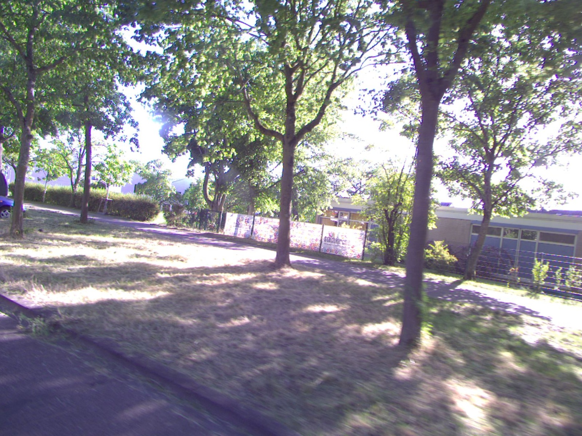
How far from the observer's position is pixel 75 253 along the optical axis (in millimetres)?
9134

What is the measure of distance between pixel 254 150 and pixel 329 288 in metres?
14.7

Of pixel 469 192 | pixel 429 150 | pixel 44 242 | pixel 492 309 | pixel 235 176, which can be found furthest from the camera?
pixel 235 176

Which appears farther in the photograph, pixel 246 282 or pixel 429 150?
pixel 246 282

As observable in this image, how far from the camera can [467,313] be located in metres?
7.84

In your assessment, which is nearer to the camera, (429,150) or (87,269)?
(429,150)

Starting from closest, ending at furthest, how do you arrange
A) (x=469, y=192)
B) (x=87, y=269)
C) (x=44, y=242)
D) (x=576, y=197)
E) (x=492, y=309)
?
(x=87, y=269)
(x=492, y=309)
(x=44, y=242)
(x=576, y=197)
(x=469, y=192)

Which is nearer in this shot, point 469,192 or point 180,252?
point 180,252

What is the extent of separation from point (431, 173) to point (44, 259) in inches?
313

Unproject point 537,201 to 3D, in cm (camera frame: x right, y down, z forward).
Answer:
(1040, -66, 1446)

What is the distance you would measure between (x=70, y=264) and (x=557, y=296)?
16.4 metres

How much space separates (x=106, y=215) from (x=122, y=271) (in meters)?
24.8

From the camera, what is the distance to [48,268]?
7043mm

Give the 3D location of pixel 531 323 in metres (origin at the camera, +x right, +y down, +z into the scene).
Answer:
(5.27, 2.23, 7.45)

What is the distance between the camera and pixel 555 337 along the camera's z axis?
642cm

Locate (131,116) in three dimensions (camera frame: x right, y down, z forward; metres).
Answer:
(-7.92, -4.86, 18.66)

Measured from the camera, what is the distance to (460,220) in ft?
69.1

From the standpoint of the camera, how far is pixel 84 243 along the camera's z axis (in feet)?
38.7

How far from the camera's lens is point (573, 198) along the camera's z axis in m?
14.3

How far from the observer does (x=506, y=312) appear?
8378mm

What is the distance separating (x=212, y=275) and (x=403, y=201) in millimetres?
11811

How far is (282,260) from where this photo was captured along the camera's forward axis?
10.4 meters

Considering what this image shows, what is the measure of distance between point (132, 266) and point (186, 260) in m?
2.18
